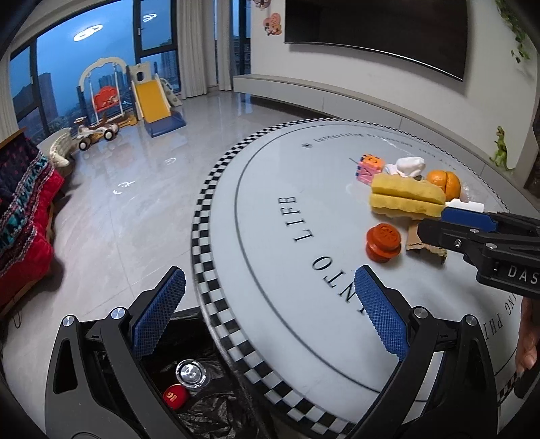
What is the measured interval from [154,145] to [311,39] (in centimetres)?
163.4

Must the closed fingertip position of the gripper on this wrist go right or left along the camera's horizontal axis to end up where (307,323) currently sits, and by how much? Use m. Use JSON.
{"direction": "right", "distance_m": 0.032}

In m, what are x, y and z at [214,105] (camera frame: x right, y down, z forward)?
(-0.722, -1.404, 2.308)

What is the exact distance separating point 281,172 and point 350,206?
0.408 ft

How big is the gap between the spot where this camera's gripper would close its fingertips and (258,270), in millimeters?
78

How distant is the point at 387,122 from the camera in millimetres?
1143

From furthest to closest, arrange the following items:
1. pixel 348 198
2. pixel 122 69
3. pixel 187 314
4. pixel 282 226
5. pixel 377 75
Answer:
pixel 122 69, pixel 377 75, pixel 187 314, pixel 348 198, pixel 282 226

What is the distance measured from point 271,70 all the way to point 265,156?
7.169ft

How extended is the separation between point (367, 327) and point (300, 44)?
2.213m

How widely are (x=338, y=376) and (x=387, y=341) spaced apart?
0.327 feet

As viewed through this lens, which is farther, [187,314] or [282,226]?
[187,314]

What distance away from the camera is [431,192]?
0.661 ft

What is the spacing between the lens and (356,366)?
131 mm

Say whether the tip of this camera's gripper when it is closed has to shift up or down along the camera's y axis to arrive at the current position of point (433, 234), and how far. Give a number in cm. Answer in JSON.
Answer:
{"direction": "up", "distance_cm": 2.2}

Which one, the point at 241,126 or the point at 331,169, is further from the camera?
the point at 241,126

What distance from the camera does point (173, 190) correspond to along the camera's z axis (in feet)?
3.242

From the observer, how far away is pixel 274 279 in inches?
7.76

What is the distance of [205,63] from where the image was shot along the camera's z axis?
8.756 feet

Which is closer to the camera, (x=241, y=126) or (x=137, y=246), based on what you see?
(x=137, y=246)

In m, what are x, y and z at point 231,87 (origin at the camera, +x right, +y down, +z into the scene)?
(-0.695, -2.223, 3.076)

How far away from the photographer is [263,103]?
2.328 metres

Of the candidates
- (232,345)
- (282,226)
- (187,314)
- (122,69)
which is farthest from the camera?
(122,69)

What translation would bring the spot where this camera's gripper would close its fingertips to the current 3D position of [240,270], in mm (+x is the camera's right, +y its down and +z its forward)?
(-31, 20, 73)

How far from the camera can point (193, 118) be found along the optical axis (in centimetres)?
192.7

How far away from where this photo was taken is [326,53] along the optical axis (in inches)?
54.43

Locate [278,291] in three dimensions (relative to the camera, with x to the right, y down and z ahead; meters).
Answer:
(0.007, 0.071, 0.188)

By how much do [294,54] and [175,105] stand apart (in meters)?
1.747
